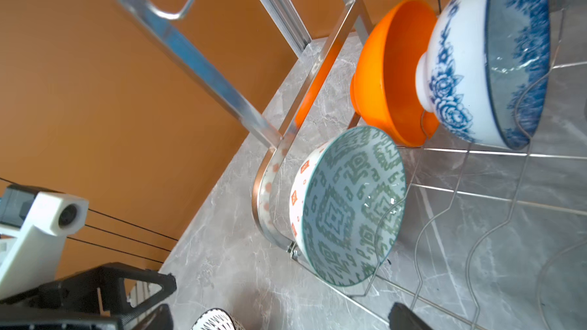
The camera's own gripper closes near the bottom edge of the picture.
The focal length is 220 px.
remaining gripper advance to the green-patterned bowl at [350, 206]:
131 mm
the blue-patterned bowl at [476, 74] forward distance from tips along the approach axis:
76 mm
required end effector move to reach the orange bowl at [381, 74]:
right: 78 mm, up: 86 mm, forward: 120 mm
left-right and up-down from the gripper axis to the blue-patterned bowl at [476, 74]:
right: 113 mm, up: 86 mm
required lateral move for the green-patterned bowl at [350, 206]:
right
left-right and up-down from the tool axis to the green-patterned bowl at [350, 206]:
right: 75 mm, down: 28 mm
